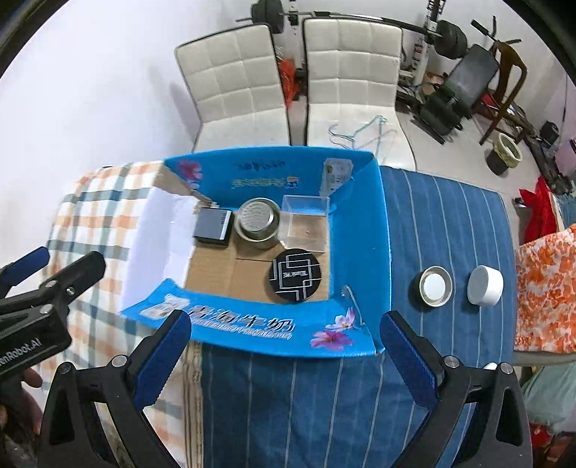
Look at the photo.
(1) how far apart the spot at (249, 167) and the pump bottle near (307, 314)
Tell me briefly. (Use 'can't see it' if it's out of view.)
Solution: can't see it
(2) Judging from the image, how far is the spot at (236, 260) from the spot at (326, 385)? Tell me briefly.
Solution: ~23 centimetres
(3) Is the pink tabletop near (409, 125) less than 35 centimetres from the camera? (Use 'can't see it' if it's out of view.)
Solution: can't see it
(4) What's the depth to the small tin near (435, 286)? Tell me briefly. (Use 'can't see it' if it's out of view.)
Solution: It's about 28 centimetres away.
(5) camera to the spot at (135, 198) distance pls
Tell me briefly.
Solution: 43 centimetres from the camera.
